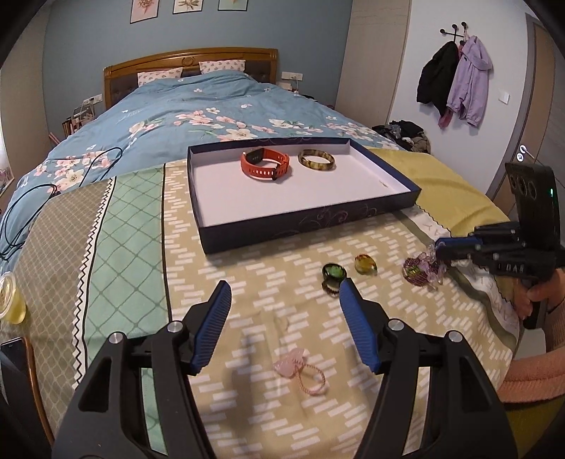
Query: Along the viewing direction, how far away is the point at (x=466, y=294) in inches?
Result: 6.8
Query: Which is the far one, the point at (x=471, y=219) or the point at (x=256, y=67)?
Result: point at (x=256, y=67)
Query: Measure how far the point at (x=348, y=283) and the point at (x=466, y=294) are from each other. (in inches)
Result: 7.4
